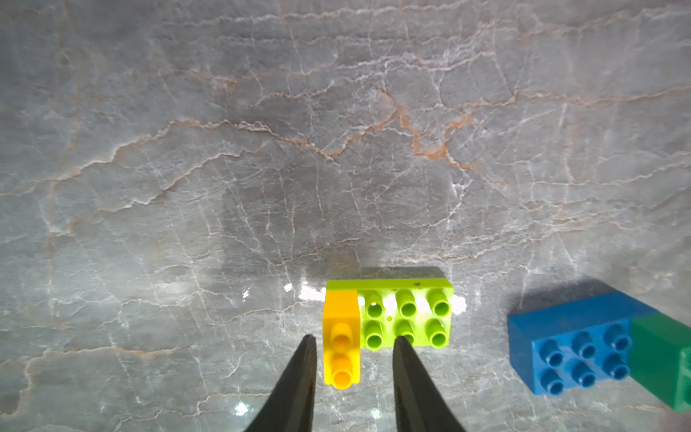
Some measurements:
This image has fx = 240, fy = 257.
**Question:** If a sheet were pulled sideways across the picture so it covered the blue brick at column 577, row 329 before the lime-green brick at column 404, row 306, which side would it come from, right or left?
**Answer:** Right.

**Question:** After a left-right flip of the picture, where would the blue brick at column 577, row 329 sit relative to the lime-green brick at column 404, row 306: right or left?
**Answer:** Left.

